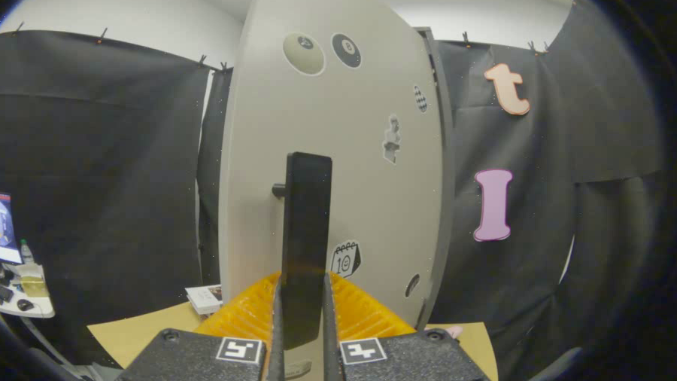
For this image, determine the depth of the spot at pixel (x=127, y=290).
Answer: 31.1 inches.
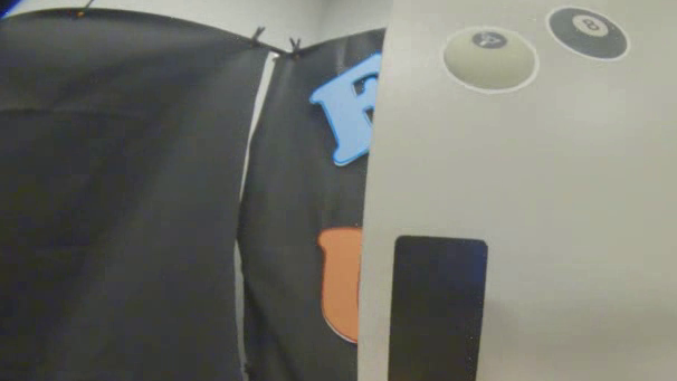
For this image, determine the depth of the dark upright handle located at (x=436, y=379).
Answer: 4.1 inches.
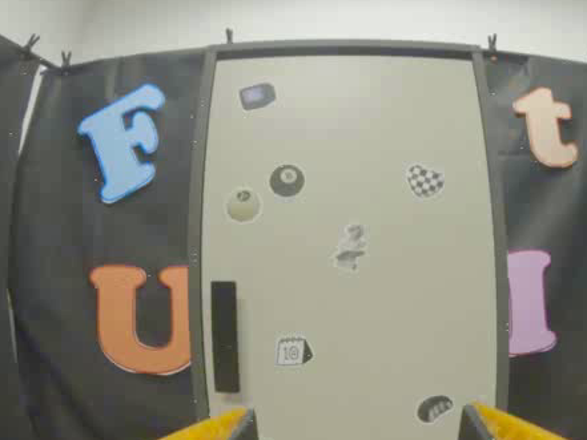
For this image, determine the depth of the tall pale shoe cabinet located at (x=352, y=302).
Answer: 18.8 inches.
